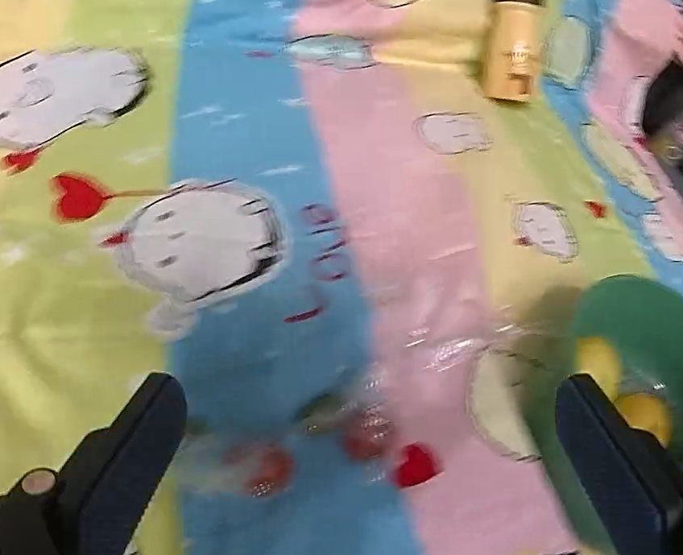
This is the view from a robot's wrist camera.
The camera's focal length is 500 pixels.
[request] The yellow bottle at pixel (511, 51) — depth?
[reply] It's about 20.0 in away.
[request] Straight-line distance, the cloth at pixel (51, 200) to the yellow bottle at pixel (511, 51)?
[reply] approx 19.6 in
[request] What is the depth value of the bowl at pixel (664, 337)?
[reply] That's 12.7 in.
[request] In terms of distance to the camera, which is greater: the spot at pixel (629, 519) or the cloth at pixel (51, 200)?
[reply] The cloth at pixel (51, 200) is deeper.
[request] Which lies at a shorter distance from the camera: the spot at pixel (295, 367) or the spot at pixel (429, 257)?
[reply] The nearer one is the spot at pixel (295, 367).
